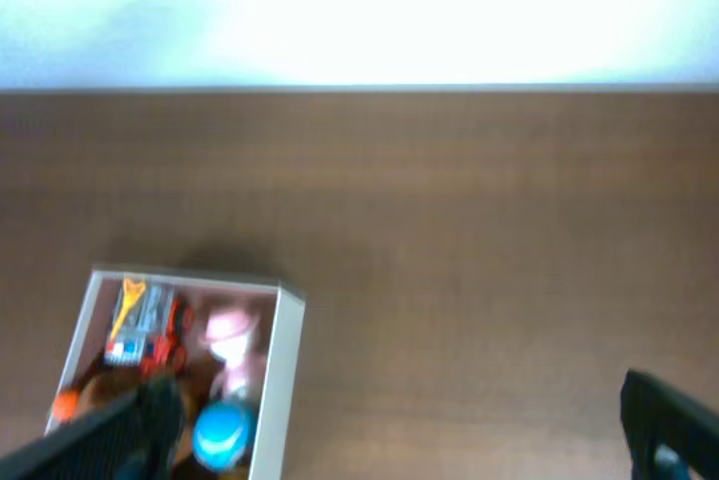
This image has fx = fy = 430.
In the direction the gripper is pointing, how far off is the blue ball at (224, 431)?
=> about 19.9cm
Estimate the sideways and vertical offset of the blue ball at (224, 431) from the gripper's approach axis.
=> 14.7cm to the left, 23.9cm down
